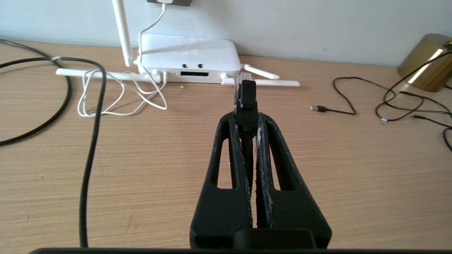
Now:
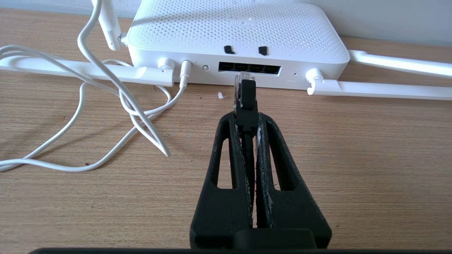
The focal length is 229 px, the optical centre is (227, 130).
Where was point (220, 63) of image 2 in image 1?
[181, 72]
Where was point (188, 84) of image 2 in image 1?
[167, 81]
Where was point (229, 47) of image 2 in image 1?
[185, 64]
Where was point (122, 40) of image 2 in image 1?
[133, 62]
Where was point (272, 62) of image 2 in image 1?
[204, 71]
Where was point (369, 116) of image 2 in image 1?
hidden
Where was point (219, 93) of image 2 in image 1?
[181, 85]
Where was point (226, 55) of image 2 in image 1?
[183, 68]
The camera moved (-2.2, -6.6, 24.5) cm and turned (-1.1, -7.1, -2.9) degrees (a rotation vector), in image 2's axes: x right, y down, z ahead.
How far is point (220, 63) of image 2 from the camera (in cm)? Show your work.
In image 1: (181, 72)
Lens distortion: small
With the camera's turn undone = (181, 72) rotated by (1.1, 7.1, 2.9) degrees = (213, 67)
Shift in x = 213 - 220 = -7 px, too small to triangulate
Depth by eye ≈ 20.4 cm
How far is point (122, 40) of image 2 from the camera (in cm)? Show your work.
In image 1: (133, 62)
Lens distortion: small
With the camera's turn undone = (133, 62) rotated by (1.1, 7.1, 2.9) degrees = (168, 56)
Shift in x = 168 - 122 = 46 px
Pixels from centre = 168 - 227 = -59 px
Depth = (focal length × move right - pixels from centre × move ahead) / shift = (229 × (-2.2) - (-59) × 24.5) / 46 = (-503.8 - (-1445.5)) / 46 = 941.7 / 46 = 20.5 cm
